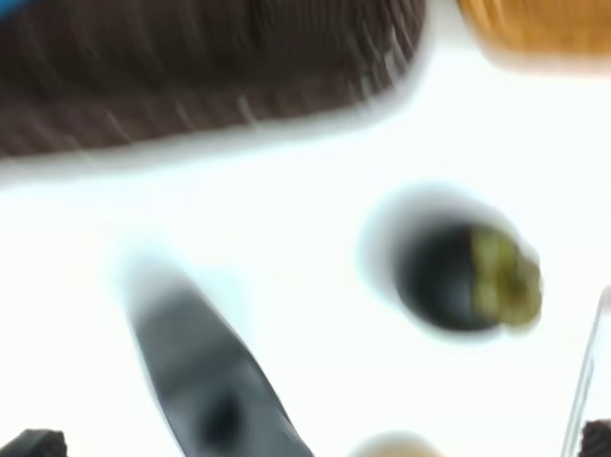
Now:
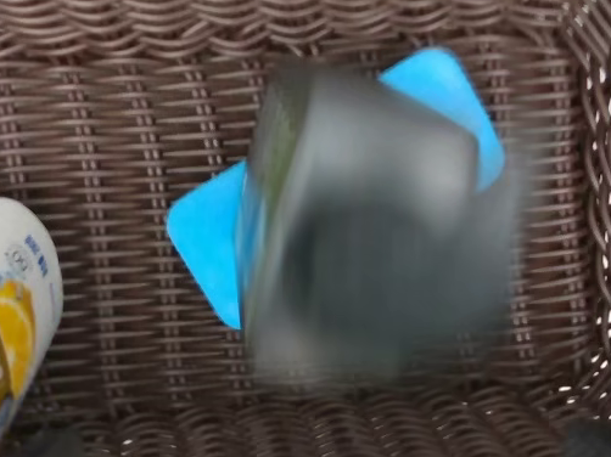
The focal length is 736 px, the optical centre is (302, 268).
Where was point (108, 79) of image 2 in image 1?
out of view
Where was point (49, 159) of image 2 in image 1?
out of view
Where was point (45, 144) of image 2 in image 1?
out of view
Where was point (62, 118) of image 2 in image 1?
out of view
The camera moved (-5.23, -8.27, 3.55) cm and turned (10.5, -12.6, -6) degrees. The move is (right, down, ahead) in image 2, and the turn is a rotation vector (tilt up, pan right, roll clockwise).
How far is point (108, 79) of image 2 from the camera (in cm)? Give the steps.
Same point in image 1: out of view, so can't triangulate
Depth ≈ 26.9 cm
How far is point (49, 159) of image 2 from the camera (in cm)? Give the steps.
Same point in image 1: out of view, so can't triangulate
Depth ≈ 26.9 cm
